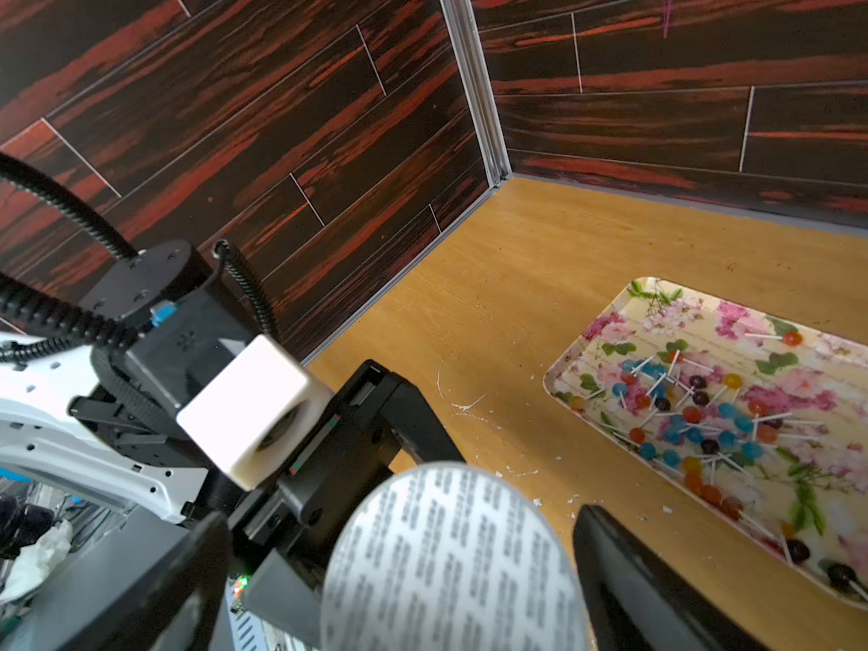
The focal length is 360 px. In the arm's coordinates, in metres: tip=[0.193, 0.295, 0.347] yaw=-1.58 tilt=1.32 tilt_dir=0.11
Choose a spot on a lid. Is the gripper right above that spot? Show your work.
Lid: pixel (450, 557)
Going straight down, the gripper lands at: (398, 530)
Offset right in the picture ~ 0.016 m
Offset up in the picture ~ -0.010 m
Picture right, in the arm's axes = (cos(yaw), sin(yaw)) = (cos(-1.58), sin(-1.58)) = (-0.009, -1.000)
Picture up, in the arm's axes = (-sin(yaw), cos(yaw)) = (1.000, -0.009)
Move = offset right * picture right + offset up * picture up = 0.016 * (-0.009, -1.000) + (-0.010) * (1.000, -0.009) = (-0.010, -0.016) m
Target = tip + move = (0.193, 0.295) + (-0.010, -0.016) = (0.183, 0.279) m
Distance to move = sqrt((-0.010)**2 + (-0.016)**2) = 0.019 m
Lined up (within 0.02 m)? 0.019 < 0.02, so yes
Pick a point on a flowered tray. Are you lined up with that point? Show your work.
Flowered tray: pixel (567, 361)
Going straight down, the gripper lands at: (398, 530)
Offset right in the picture ~ 0.092 m
Offset up in the picture ~ 0.284 m
Picture right, in the arm's axes = (cos(yaw), sin(yaw)) = (cos(-1.58), sin(-1.58)) = (-0.009, -1.000)
Picture up, in the arm's axes = (-sin(yaw), cos(yaw)) = (1.000, -0.009)
Move = offset right * picture right + offset up * picture up = 0.092 * (-0.009, -1.000) + 0.284 * (1.000, -0.009) = (0.283, -0.095) m
Target = tip + move = (0.193, 0.295) + (0.283, -0.095) = (0.476, 0.200) m
Distance to move = sqrt(0.283**2 + (-0.095)**2) = 0.299 m
Lined up (within 0.02 m)? 0.299 >= 0.02, so no
